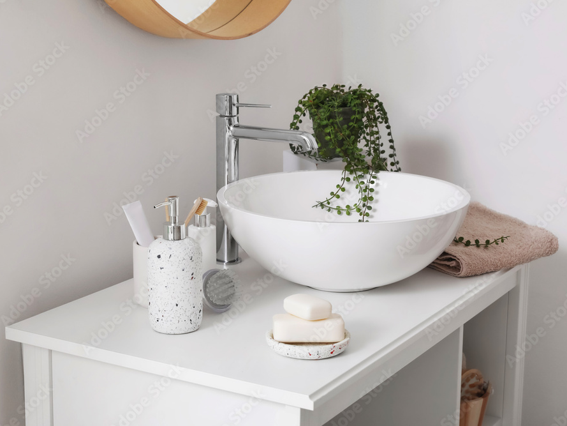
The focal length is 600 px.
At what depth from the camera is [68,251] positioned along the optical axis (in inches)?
38.2

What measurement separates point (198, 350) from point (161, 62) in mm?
581

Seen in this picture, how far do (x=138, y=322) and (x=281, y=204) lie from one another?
418 millimetres

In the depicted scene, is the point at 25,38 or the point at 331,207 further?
the point at 331,207

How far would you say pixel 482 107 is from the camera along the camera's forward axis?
5.00 ft

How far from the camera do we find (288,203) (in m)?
1.19

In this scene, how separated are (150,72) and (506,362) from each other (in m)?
0.94

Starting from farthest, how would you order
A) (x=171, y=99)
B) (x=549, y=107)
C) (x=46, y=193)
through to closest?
1. (x=549, y=107)
2. (x=171, y=99)
3. (x=46, y=193)

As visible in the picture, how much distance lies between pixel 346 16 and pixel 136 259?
109cm

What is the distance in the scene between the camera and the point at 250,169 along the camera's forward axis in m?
1.39

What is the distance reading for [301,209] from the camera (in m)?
1.21

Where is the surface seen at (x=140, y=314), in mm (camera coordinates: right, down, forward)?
(-214, 152, 893)

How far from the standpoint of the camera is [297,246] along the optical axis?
0.89m

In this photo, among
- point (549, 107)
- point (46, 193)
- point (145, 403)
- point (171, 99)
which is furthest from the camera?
point (549, 107)

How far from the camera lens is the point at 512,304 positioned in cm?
124

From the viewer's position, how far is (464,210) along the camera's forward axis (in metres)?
0.98

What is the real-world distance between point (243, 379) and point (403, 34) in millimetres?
1211

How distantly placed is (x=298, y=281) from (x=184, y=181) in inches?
14.6

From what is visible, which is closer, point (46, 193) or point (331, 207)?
point (46, 193)

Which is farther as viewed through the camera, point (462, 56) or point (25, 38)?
point (462, 56)

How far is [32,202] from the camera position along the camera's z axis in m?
0.90

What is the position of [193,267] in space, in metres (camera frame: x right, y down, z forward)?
(-0.12, 0.07, 0.81)

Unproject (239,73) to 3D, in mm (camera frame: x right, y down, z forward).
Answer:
(-98, -308, 1321)
